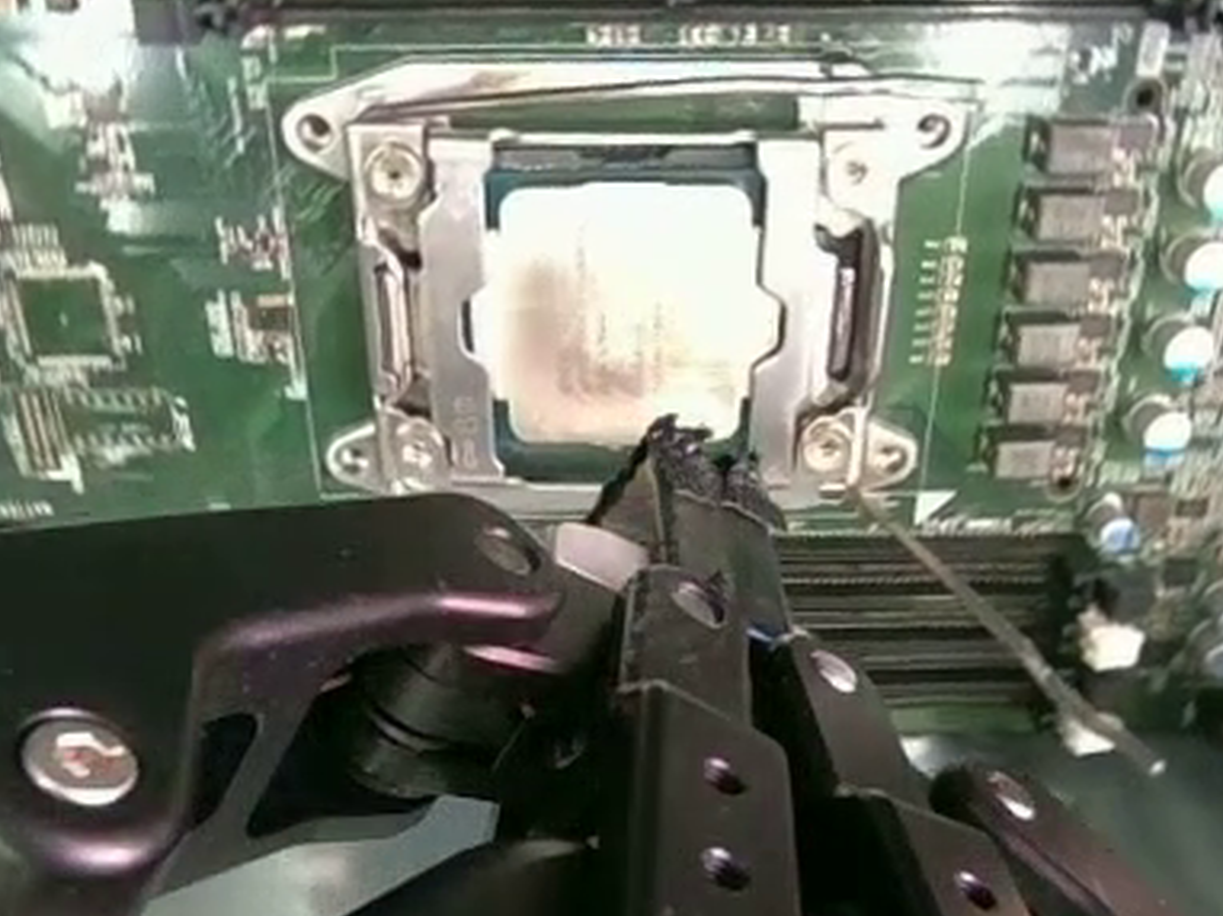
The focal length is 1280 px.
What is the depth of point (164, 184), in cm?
19.8
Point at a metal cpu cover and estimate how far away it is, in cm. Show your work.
Pixel: (571, 280)
Opposite edges: (617, 446), (625, 62)
Span in the image = √((625 − 617)² + (446 − 62)²) = 384 px
Physical span ≈ 6.0 cm
Distance from the camera = focal length × physical span ÷ span in the image = 1280 × 6.0 ÷ 384 = 20.0 cm
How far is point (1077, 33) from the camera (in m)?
0.185
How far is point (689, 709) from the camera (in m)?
0.099
